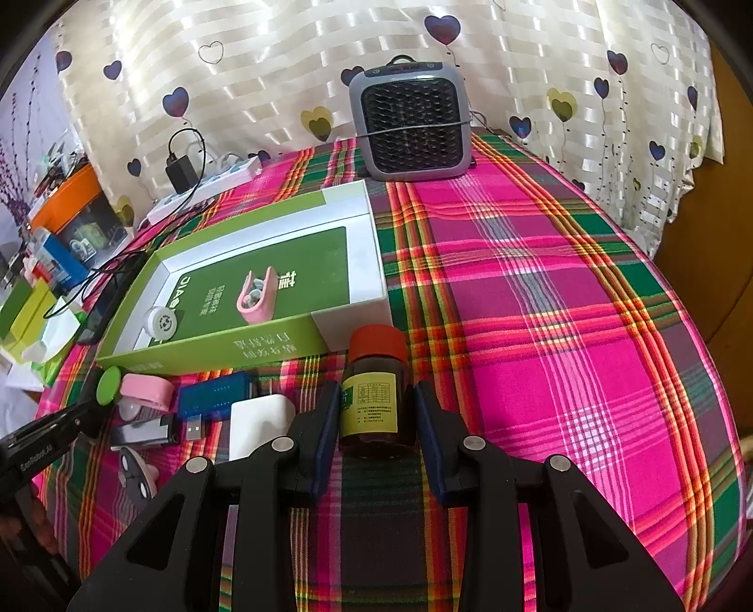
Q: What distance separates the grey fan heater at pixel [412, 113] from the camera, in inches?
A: Estimated at 9.0in.
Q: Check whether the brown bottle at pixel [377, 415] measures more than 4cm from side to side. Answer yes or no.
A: No.
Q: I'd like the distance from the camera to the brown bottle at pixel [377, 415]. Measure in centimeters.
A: That's 10.0cm.
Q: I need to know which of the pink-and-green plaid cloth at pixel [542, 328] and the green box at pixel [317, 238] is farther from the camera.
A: I think the green box.
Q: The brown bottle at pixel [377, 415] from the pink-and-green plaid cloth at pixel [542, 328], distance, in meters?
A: They're about 0.110m apart.
